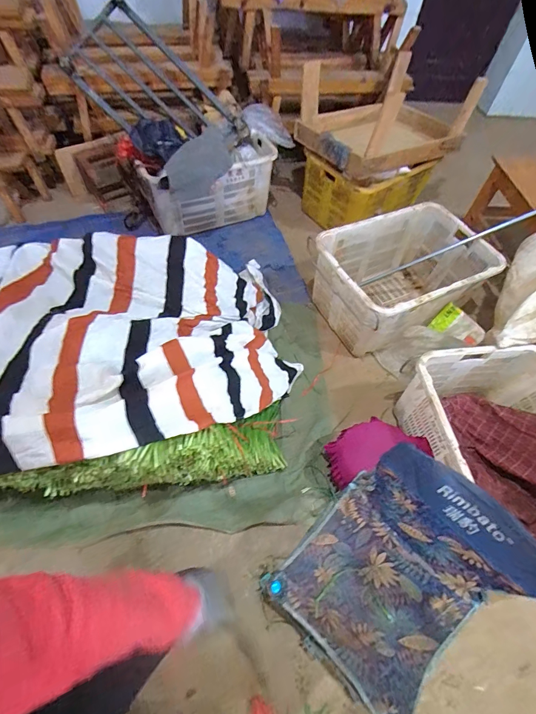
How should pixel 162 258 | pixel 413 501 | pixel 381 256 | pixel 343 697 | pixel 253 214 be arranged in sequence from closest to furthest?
pixel 413 501 → pixel 343 697 → pixel 162 258 → pixel 381 256 → pixel 253 214

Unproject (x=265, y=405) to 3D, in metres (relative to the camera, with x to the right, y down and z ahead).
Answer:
(-0.007, 0.166, 1.213)

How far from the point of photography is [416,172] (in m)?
1.737

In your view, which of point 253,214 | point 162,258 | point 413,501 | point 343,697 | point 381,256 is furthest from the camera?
point 253,214

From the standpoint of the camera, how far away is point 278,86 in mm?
1808

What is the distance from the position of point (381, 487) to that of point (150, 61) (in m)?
2.171

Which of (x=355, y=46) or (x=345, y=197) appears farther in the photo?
(x=355, y=46)

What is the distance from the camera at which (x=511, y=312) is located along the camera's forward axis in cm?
119.2

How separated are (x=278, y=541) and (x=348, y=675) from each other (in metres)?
0.407

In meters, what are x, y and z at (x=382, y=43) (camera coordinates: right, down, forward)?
(0.624, -1.713, 1.923)

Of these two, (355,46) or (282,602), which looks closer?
(282,602)

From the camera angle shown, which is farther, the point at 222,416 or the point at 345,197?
the point at 345,197

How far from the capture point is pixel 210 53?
208.9 centimetres

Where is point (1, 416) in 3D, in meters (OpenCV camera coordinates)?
(-0.580, 0.130, 0.766)

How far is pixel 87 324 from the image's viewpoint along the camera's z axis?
992 millimetres

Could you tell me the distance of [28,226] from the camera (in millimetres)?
1738

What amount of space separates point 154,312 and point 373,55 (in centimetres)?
199.1

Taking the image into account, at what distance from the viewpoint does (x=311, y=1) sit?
1.775 metres

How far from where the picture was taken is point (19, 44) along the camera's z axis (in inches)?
55.82

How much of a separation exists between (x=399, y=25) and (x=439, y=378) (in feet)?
6.234

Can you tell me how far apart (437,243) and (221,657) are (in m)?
1.756

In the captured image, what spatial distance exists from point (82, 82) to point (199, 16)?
94.0 centimetres

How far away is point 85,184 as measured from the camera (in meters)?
1.956
